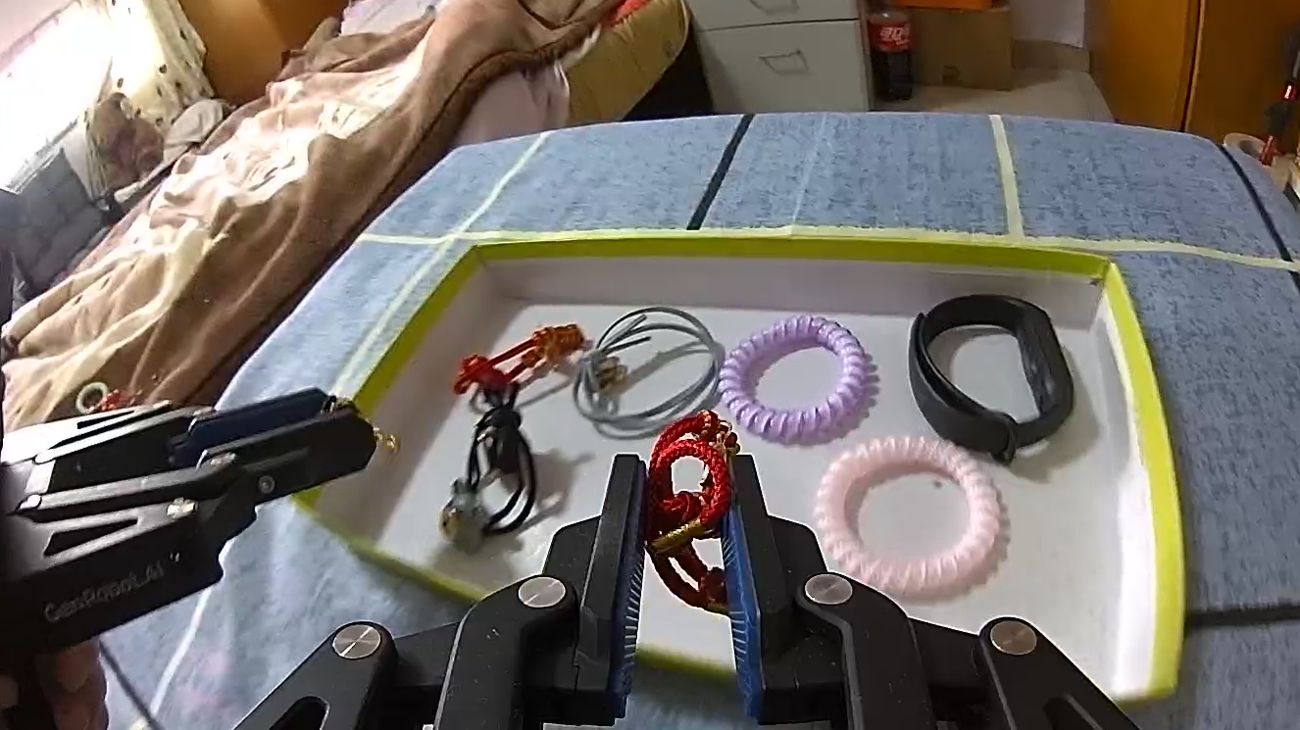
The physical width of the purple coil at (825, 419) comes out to 5.2 centimetres.
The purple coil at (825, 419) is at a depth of 19.1 centimetres.
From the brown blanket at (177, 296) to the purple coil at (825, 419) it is 72.2 centimetres.
